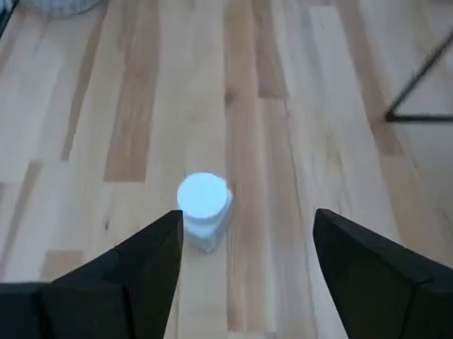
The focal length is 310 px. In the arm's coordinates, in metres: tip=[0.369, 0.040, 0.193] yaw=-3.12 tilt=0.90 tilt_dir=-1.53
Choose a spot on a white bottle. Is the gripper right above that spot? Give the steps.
White bottle: at (204, 196)
Where the gripper would land: (239, 305)
Error right in the image ≈ -0.027 m
Error up in the image ≈ 0.066 m
Image right, in the arm's axes = (cos(yaw), sin(yaw)) = (cos(-3.12), sin(-3.12)) = (-1.000, -0.022)
Image up, in the arm's axes = (-sin(yaw), cos(yaw)) = (0.022, -1.000)
Move = error right · image right + error up · image up = -0.027 · (-1.000, -0.022) + 0.066 · (0.022, -1.000) = (0.028, -0.065) m
Target = tip + move = (0.369, 0.040) + (0.028, -0.065) = (0.397, -0.025) m
Distance to move = √(0.028² + (-0.065)²) = 0.071 m
Lined up (within 0.02 m)? 0.071 ≥ 0.02, so no
